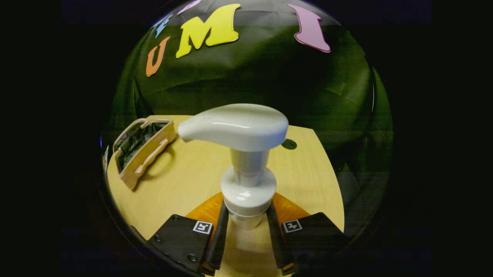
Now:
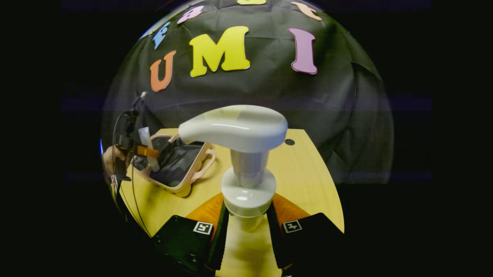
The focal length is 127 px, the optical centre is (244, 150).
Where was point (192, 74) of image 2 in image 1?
[177, 55]
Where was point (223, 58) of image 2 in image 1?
[209, 33]
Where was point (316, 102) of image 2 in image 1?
[330, 90]
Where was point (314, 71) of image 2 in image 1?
[327, 49]
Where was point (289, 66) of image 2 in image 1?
[291, 37]
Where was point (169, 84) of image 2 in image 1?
[159, 68]
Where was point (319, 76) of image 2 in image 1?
[332, 56]
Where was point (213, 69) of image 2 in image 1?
[197, 46]
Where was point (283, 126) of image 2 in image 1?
on the gripper
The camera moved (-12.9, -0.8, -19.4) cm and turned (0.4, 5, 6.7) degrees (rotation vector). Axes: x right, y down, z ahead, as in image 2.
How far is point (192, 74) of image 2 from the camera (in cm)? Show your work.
In image 1: (177, 55)
Lens distortion: too large to triangulate
Depth: about 55.7 cm
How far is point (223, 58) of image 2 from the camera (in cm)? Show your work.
In image 1: (209, 33)
Lens distortion: too large to triangulate
Depth: about 48.2 cm
